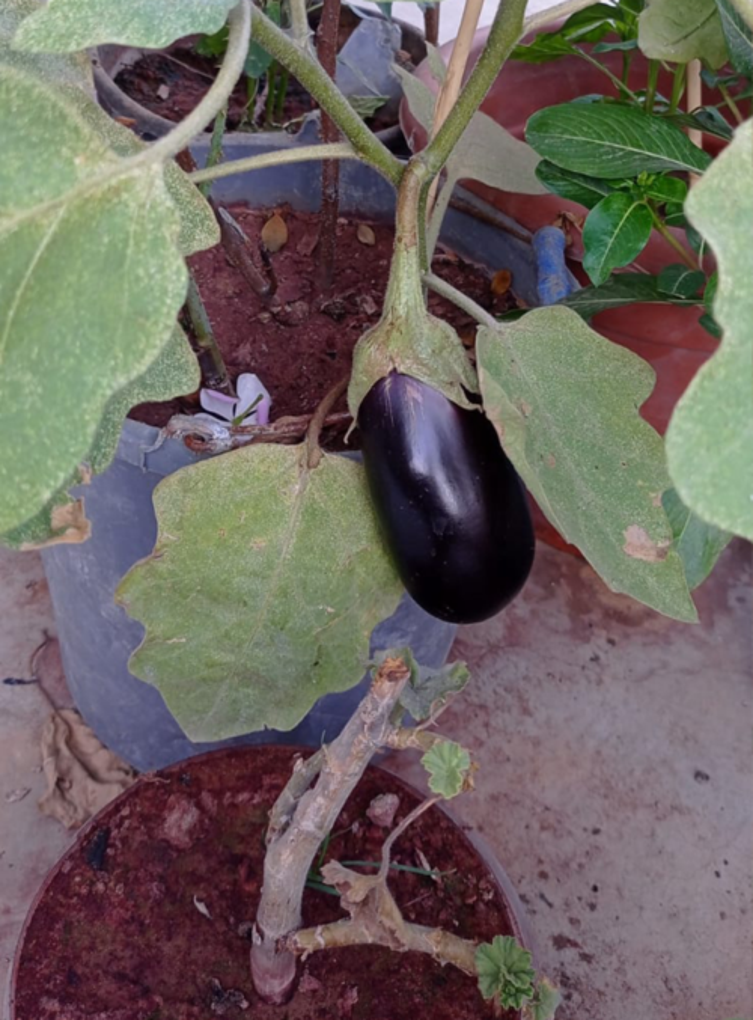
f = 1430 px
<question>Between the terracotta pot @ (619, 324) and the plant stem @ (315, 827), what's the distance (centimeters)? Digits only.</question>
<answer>43.5</answer>
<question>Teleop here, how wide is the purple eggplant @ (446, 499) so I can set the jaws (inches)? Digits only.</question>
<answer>2.5</answer>
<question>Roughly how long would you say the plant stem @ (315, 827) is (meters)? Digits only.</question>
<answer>0.157</answer>
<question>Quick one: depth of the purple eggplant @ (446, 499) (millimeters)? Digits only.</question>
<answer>621</answer>
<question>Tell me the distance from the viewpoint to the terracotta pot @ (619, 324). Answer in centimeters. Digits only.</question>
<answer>92.6</answer>
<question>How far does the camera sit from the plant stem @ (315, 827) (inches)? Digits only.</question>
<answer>24.8</answer>
